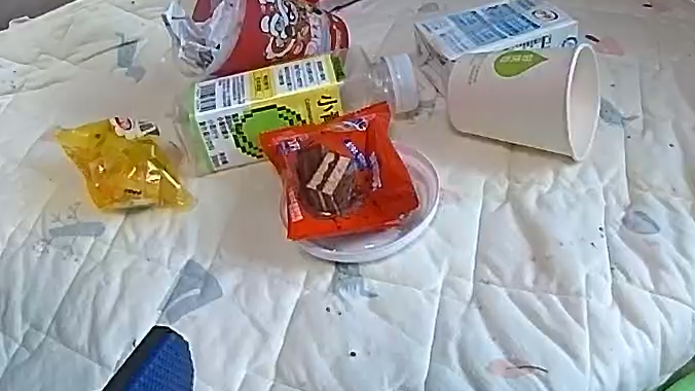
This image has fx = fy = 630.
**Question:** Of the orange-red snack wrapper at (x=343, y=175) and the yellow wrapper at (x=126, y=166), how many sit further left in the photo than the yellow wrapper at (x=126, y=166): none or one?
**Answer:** None

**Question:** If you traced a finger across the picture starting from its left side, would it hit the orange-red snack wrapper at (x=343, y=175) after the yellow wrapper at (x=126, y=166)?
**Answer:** Yes

